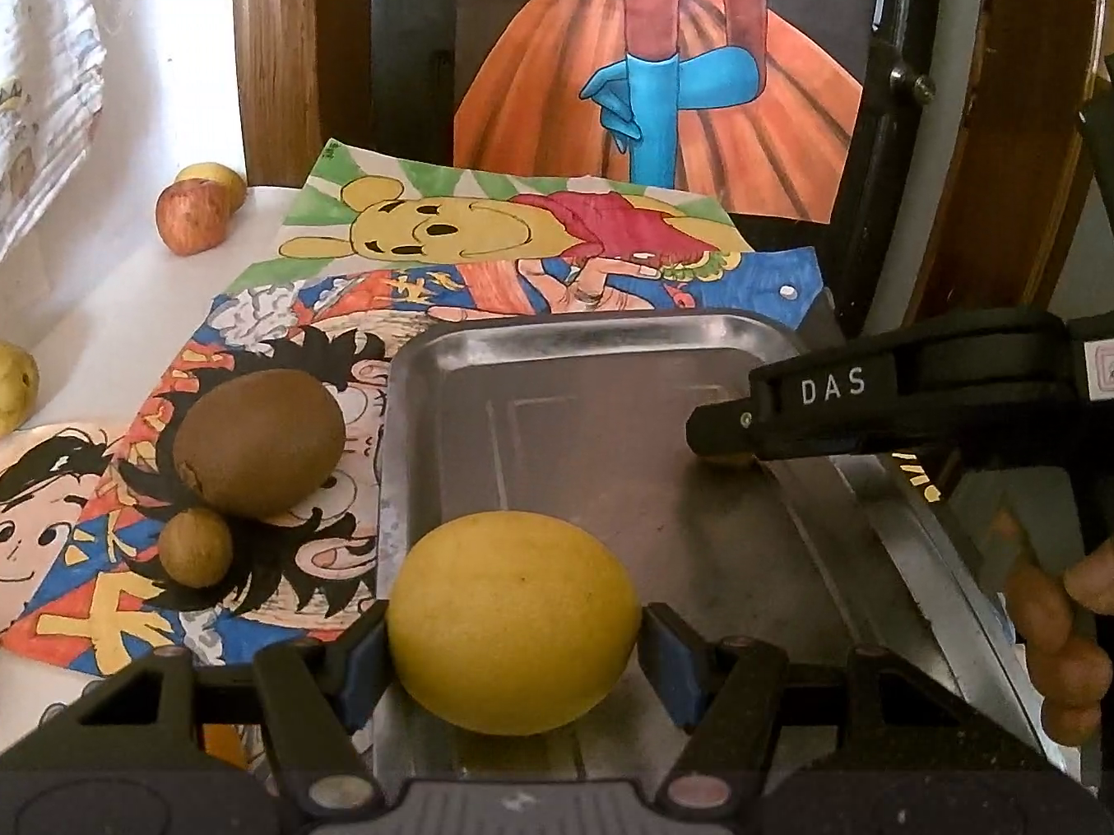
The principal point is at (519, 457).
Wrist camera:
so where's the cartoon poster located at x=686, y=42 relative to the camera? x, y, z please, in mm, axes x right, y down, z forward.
[217, -549, 630]

